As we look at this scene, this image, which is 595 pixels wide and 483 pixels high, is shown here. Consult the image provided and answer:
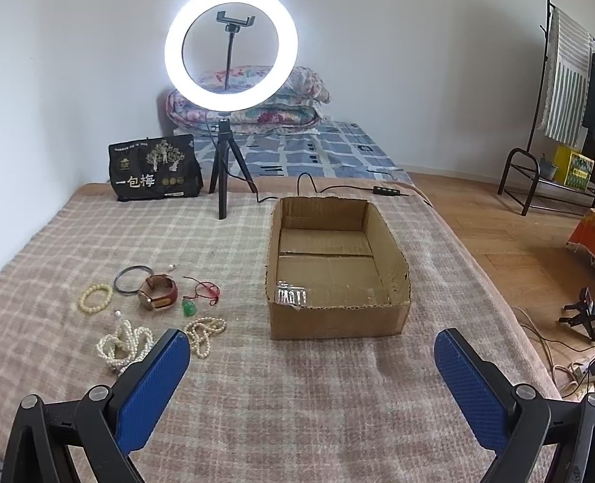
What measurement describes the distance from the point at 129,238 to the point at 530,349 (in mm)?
703

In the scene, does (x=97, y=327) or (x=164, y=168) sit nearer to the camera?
(x=97, y=327)

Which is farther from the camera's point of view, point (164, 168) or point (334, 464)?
point (164, 168)

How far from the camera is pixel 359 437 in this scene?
226 mm

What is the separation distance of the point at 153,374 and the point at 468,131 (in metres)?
2.153

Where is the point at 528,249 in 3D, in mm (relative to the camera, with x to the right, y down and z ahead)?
(1133, 36, 1098)

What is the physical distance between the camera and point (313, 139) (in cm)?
120.7

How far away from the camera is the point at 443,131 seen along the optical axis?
5.509 ft

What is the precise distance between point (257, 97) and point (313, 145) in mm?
646

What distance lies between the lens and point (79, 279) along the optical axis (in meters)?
0.388

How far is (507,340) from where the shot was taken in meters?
0.306

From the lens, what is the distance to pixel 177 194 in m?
0.639

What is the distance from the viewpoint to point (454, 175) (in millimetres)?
1844

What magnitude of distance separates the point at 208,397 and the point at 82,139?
0.817 meters

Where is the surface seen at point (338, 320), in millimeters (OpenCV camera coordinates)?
(44, 86, 304)

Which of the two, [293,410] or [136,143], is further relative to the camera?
[136,143]

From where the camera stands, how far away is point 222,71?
1.123 metres

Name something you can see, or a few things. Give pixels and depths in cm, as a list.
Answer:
- cardboard box (336,311): 29.3 cm
